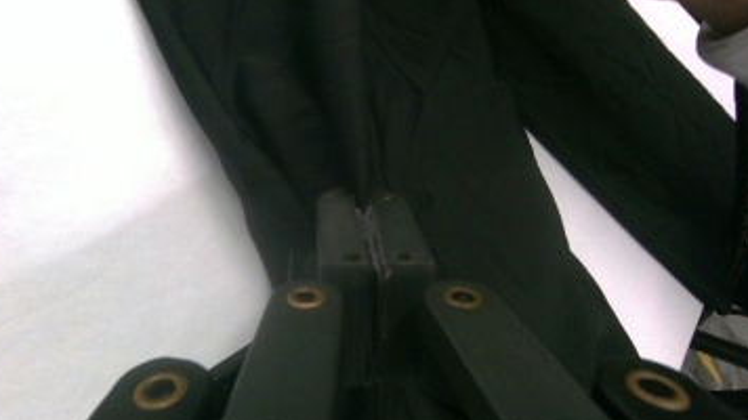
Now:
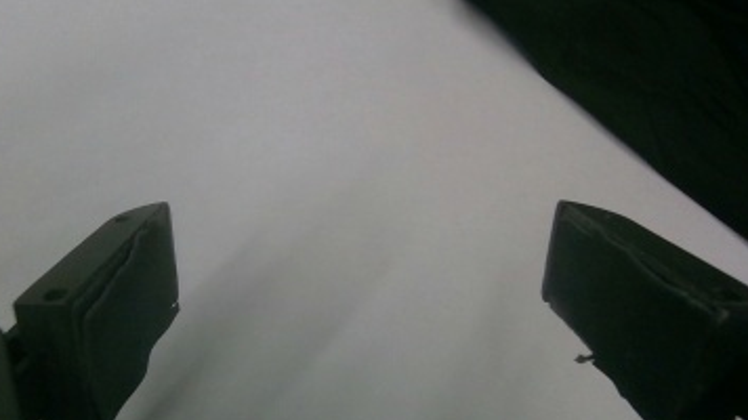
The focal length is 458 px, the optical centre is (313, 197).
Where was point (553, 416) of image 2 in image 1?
hidden
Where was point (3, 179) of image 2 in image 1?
out of view
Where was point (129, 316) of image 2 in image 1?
on the gripper
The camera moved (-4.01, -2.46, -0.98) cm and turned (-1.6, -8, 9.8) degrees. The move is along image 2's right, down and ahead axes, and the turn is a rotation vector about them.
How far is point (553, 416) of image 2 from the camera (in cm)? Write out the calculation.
In image 1: hidden, so can't triangulate
Depth ≈ 13.8 cm
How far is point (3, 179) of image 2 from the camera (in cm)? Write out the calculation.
In image 1: out of view, so can't triangulate
Depth ≈ 13.3 cm
